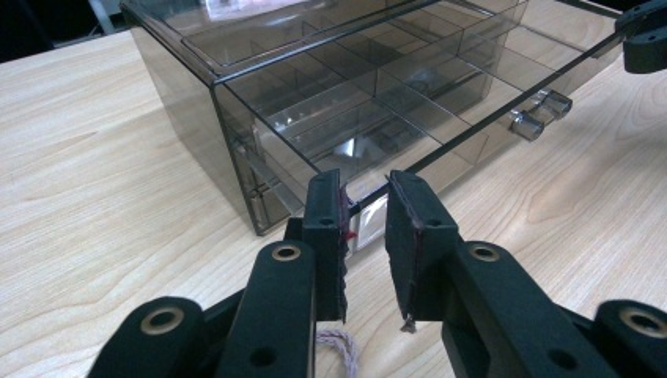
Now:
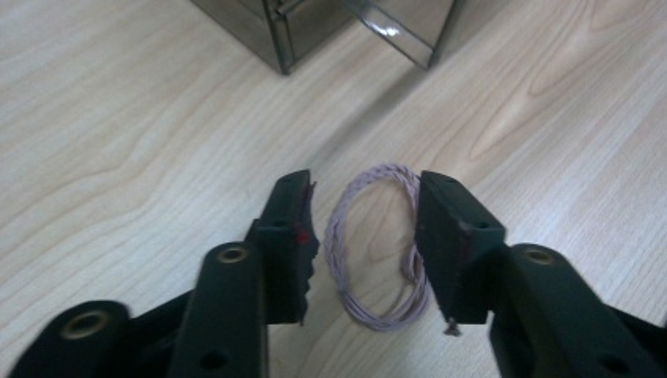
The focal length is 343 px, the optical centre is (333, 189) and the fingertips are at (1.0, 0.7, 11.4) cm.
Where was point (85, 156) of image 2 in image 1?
[73, 288]
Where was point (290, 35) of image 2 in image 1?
[265, 206]
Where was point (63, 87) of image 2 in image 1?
[79, 224]
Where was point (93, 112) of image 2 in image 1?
[95, 249]
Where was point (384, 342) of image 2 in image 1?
out of view
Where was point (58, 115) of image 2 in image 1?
[66, 248]
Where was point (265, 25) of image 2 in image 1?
[243, 198]
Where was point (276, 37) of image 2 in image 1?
[251, 208]
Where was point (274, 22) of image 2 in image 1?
[250, 198]
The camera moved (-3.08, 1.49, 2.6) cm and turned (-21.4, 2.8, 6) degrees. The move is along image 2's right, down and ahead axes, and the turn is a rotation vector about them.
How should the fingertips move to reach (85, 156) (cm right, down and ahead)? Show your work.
Same point in image 1: (73, 288)
Lens distortion: small
Corrected for the turn = (73, 288) rotated by (21.4, -2.8, -6) degrees = (65, 186)
Disparity in y = 186 − 156 = 30 px
Pixels from centre = 186 − 189 = -3 px
Depth = (focal length × move down − pixels from centre × move ahead) ÷ disparity = (343 × 1.49 − (-3) × 2.6) ÷ 30 = (511.07 − (-7.8)) ÷ 30 = 518.87 ÷ 30 = 17.3 cm
Right of the camera ≈ -12.7 cm
Down from the camera ≈ -1.7 cm
Offset = (right, down, depth) − fingertips = (-12.7, -1.7, 17.3) − (1.0, 0.7, 11.4) = (-13.7, -2.4, 5.9) cm
Between the fingers? no
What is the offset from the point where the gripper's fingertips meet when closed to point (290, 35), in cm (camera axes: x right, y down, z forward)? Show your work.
Same point in image 1: (265, 206)
Lens distortion: small
Corrected for the turn = (265, 206) rotated by (21.4, -2.8, -6) degrees = (239, 82)
Disparity in x = 239 − 290 = -51 px
Pixels from centre = 239 − 333 = -94 px
Depth = (focal length × move right − pixels from centre × move ahead) ÷ disparity = (343 × (-3.08) − (-94) × 2.6) ÷ (-51) = (-1056.44 − (-244.4)) ÷ (-51) = -812.04 ÷ (-51) = 15.9 cm
Right of the camera = (x − centre x) × depth ÷ focal length = (290 − 333) × 15.9 ÷ 343 = -2.0 cm
Down from the camera = (y − centre y) × depth ÷ focal length = (35 − 189) × 15.9 ÷ 343 = -7.1 cm
Offset = (right, down, depth) − fingertips = (-2.0, -7.1, 15.9) − (1.0, 0.7, 11.4) = (-3.0, -7.8, 4.5) cm
Between the fingers? no
